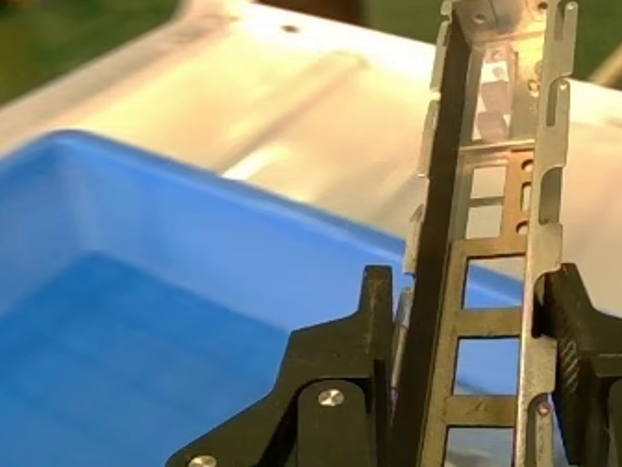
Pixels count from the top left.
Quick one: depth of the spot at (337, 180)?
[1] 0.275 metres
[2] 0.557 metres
2
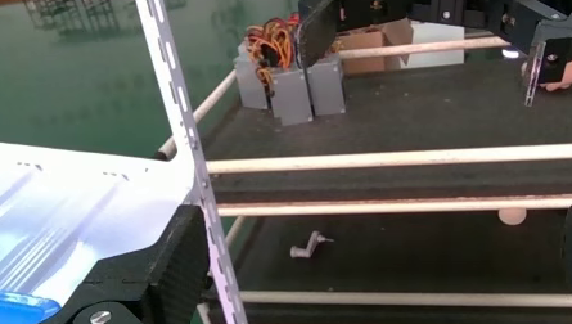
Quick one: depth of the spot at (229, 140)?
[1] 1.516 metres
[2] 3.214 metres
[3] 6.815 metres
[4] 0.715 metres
1
